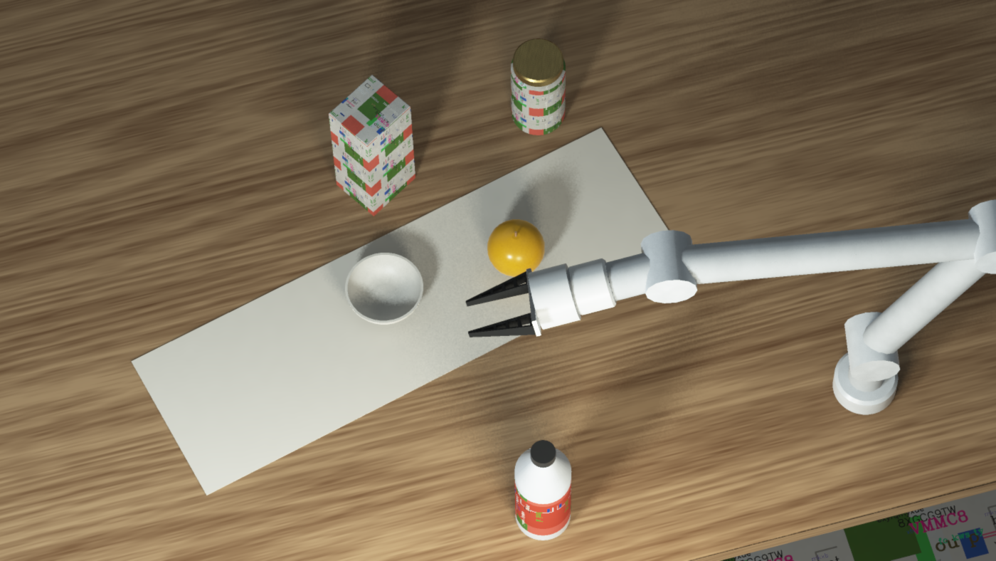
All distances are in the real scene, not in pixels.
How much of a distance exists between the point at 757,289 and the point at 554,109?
345 mm

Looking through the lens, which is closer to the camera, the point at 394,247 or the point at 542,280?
the point at 542,280

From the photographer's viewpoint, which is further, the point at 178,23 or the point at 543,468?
the point at 178,23

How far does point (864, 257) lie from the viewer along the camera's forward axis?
3942mm

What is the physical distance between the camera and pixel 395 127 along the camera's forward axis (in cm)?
425.7

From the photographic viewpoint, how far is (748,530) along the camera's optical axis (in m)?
4.198

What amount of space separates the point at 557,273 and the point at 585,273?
32 mm

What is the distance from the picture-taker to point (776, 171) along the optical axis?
441.7 centimetres

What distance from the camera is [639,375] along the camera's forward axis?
14.081 feet

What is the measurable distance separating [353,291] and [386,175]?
15.2 cm

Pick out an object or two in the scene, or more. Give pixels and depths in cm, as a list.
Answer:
- bowl [384, 288]: 434.3 cm
- jar [538, 87]: 433.5 cm

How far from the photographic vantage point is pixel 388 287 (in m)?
4.344

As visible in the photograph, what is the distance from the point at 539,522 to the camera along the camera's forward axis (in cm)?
414.5

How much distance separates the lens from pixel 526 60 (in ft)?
14.217

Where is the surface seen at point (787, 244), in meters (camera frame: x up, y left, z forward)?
(0.041, -0.332, 3.961)

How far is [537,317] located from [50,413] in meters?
0.677

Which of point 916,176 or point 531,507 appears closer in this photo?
point 531,507

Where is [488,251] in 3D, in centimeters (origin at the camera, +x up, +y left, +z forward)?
(3.6, 1.2, 432.5)
